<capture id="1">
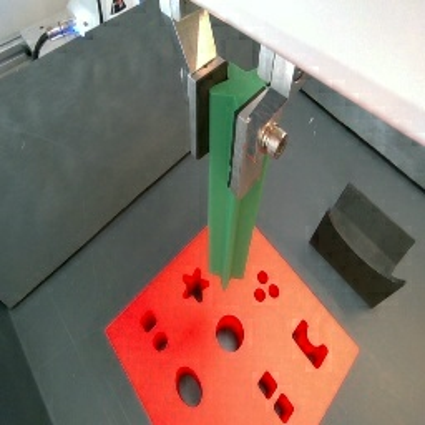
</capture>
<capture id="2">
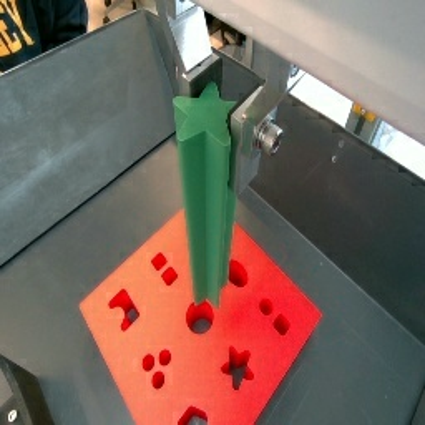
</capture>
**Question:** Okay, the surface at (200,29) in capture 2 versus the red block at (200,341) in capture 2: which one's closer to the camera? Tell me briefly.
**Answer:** Closer: the surface at (200,29) in capture 2

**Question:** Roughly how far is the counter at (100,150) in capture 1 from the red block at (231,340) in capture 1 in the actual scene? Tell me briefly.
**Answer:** Approximately 11.9 inches.

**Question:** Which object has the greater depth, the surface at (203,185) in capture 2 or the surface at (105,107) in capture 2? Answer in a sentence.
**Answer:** That's the surface at (105,107) in capture 2.

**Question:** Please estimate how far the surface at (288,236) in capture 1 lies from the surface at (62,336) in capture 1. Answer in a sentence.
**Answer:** I'd say 14.5 inches.

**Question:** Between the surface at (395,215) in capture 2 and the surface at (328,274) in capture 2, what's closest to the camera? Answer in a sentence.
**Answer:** That would be the surface at (395,215) in capture 2.

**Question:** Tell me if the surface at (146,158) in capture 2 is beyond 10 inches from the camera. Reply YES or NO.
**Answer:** YES.

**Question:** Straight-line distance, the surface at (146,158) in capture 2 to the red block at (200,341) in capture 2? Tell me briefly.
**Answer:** Looks like 12.9 inches.

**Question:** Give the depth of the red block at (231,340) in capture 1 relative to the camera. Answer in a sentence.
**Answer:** It's 14.3 inches away.

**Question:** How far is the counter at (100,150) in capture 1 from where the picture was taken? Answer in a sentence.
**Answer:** I'd say 16.6 inches.

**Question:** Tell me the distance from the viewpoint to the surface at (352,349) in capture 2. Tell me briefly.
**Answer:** Maybe 14.1 inches.

